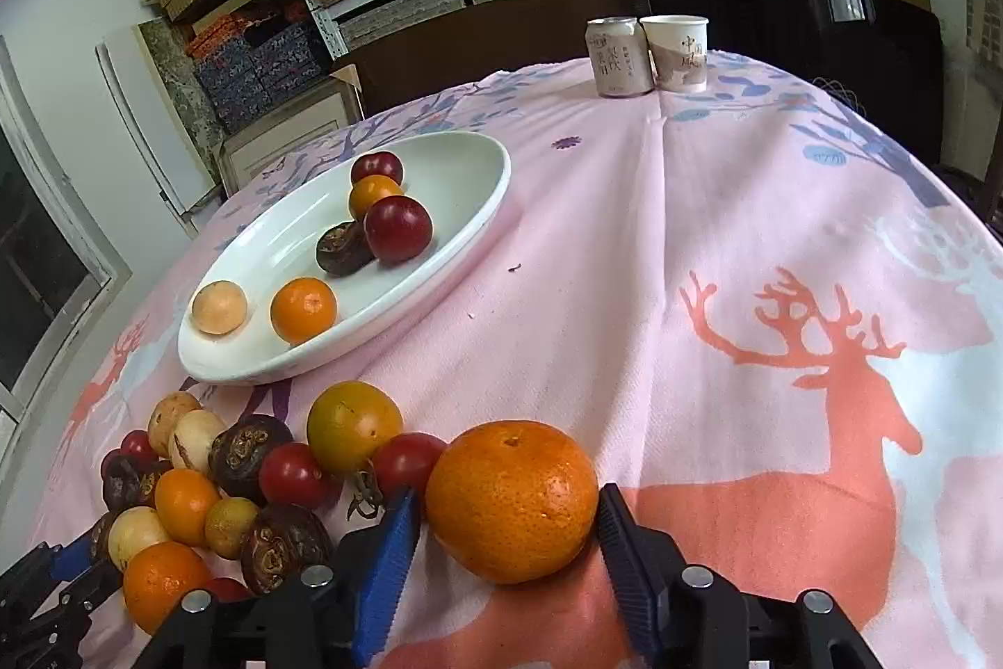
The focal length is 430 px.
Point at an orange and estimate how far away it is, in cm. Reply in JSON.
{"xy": [512, 494], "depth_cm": 10.0}
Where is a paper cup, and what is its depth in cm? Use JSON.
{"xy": [678, 39], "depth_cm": 29.2}
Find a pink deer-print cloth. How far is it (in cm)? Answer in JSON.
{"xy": [813, 375], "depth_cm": 12.8}
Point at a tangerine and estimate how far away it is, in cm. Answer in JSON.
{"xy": [188, 494], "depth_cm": 14.6}
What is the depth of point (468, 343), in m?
0.19
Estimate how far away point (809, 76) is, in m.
0.70
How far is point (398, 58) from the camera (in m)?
0.94
